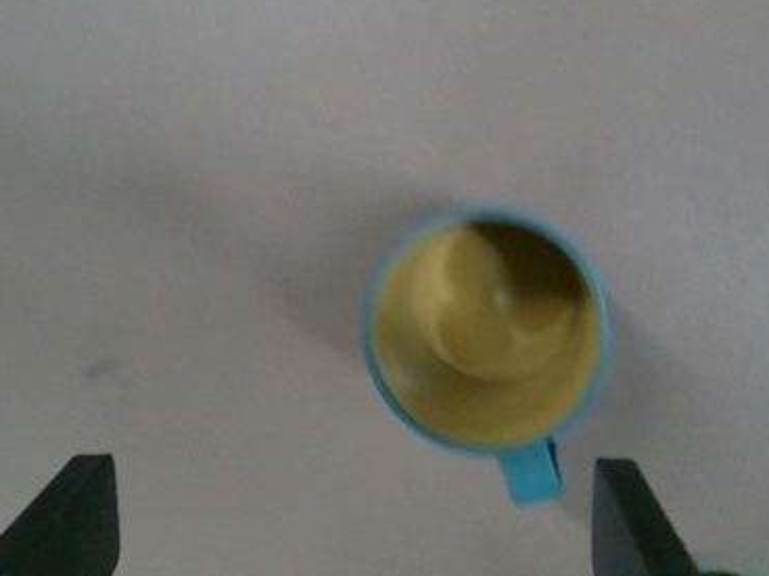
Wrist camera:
Identify whether the cup is left or right of the gripper in the image. For the cup, it's right.
How far does the hand need to go straight ahead to be even with the cup? A rough figure will do. 20 cm along the approach axis.
